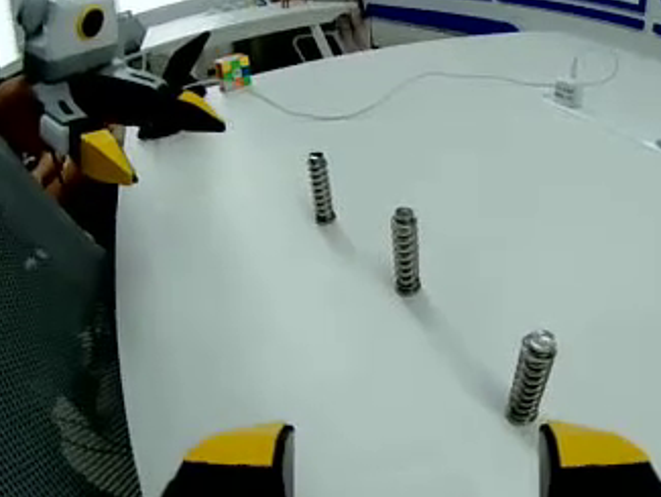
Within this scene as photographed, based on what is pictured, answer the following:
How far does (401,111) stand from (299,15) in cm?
176.6

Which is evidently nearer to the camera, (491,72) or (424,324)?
(424,324)

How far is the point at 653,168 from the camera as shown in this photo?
35.5cm

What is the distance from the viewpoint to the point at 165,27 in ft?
8.70

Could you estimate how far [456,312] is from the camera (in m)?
0.25

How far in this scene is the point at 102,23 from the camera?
26.8cm

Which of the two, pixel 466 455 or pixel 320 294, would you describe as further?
pixel 320 294

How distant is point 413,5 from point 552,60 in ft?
9.94

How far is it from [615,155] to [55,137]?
20.26 inches

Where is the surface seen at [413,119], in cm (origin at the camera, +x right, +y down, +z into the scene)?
(10.1, -16.2, 51.3)

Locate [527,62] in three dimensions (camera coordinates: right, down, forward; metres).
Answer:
(0.377, -0.370, 0.725)

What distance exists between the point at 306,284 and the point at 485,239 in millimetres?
135

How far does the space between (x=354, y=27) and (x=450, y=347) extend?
2602 mm

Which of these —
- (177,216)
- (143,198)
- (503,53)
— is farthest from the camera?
(503,53)

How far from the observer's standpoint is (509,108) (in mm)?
515

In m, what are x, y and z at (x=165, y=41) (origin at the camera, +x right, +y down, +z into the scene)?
(-0.850, -0.972, 1.825)

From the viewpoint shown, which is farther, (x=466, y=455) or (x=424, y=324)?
(x=424, y=324)

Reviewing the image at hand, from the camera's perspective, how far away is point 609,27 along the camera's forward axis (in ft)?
5.76

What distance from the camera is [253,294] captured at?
0.29 meters

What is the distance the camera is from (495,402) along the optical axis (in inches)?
7.76

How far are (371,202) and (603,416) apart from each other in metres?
0.25

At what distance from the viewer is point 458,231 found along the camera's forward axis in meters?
0.32

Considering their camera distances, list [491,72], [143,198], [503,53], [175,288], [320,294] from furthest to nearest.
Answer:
[503,53] > [491,72] > [143,198] > [175,288] > [320,294]
